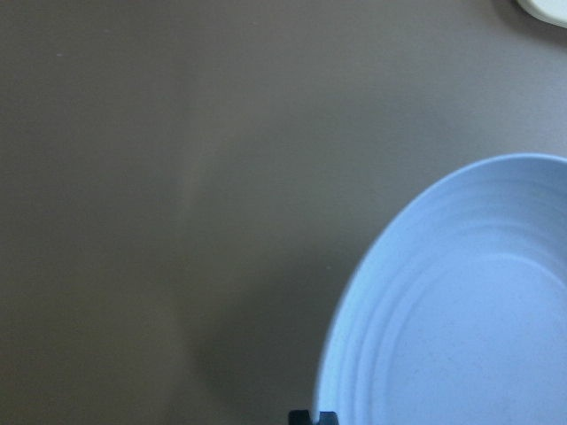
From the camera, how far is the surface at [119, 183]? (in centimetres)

The camera is 21.1 centimetres from the surface at [119, 183].

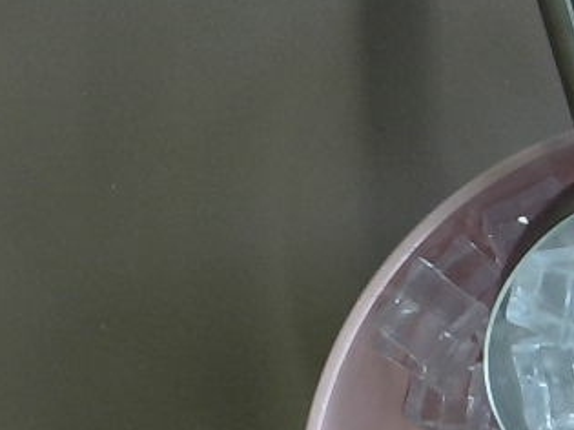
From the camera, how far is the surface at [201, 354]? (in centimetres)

The camera is 31.0 centimetres from the surface at [201, 354].

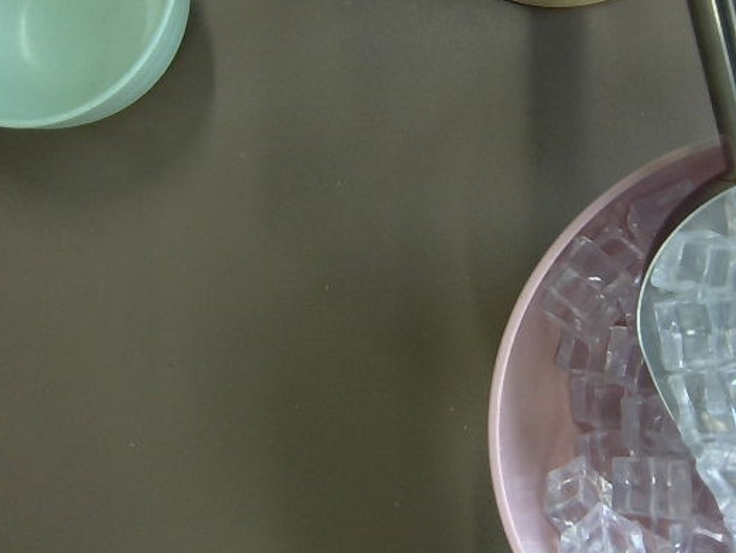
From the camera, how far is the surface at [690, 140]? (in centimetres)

The camera is 30.1 centimetres from the surface at [690, 140].

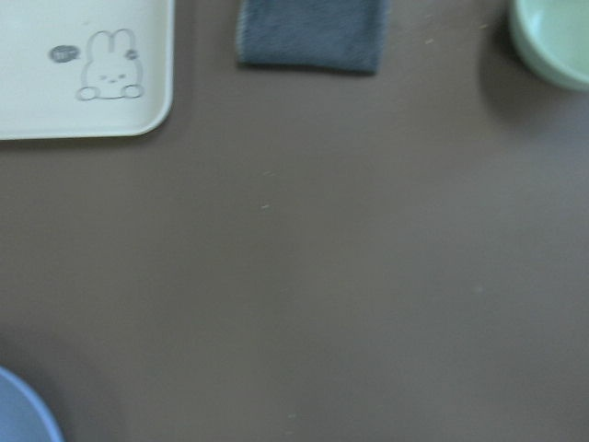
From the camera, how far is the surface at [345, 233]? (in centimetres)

The camera is 35.3 centimetres from the surface at [345, 233].

